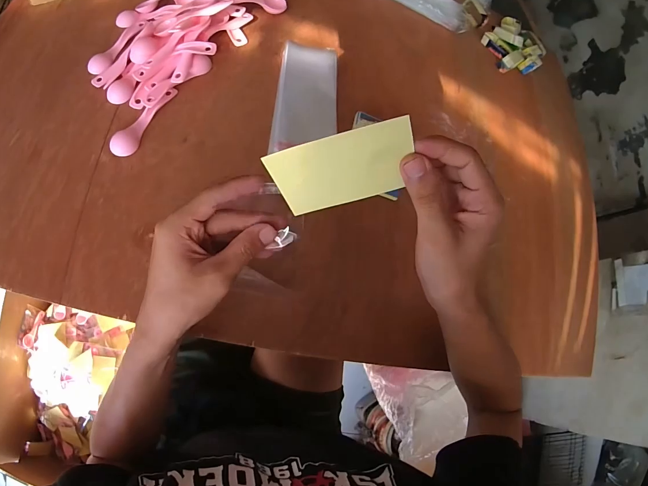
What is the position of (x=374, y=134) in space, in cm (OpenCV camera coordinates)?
(3.0, -6.1, 19.6)

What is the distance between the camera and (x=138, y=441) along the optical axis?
289 mm

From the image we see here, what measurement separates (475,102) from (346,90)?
256mm

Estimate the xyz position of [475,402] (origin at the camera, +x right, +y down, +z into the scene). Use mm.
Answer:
(184, 177, 359)

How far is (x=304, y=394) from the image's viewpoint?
538 mm

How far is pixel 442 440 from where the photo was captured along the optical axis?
0.482 m

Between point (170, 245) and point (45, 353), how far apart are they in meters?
0.838

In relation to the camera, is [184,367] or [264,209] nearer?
[264,209]

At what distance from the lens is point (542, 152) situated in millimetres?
588

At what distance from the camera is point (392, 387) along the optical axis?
0.631m

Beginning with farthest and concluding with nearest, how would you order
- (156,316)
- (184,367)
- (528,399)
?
1. (528,399)
2. (184,367)
3. (156,316)

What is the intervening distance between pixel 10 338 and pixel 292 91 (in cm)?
89.2

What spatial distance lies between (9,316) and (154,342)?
74.4cm

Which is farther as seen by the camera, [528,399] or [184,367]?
[528,399]

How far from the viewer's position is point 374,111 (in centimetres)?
46.2

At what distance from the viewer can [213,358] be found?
54.0cm

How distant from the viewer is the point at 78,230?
1.049ft

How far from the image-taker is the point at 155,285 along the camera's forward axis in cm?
23.5

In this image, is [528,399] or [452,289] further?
[528,399]

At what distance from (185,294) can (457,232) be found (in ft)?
0.627

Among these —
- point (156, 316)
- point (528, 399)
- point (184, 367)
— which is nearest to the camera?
point (156, 316)

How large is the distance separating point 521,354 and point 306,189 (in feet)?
1.464

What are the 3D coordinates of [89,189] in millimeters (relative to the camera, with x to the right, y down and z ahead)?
(-257, -65, 335)
